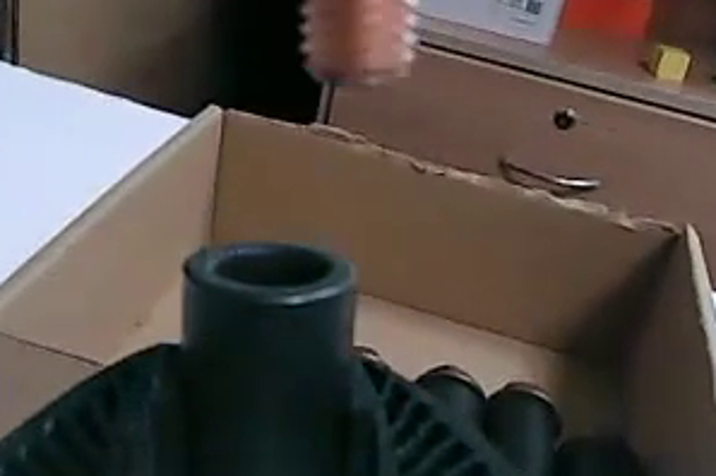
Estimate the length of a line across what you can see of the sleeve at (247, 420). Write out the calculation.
Physical size ≈ 1.9 cm
Edge pixels: (188, 419), (353, 422)
Size in the image = √((353 − 188)² + (422 − 419)²) = 165 px
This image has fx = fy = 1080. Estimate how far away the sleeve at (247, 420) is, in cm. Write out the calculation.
Depth = focal length × physical size / size in the image = 1080 × 1.9 / 165 = 12.4 cm
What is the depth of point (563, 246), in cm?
31.8
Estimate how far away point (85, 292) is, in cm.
25.6
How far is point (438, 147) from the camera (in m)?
1.05
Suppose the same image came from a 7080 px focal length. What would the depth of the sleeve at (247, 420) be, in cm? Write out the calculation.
Depth = focal length × physical size / size in the image = 7080 × 1.9 / 165 = 81.5 cm
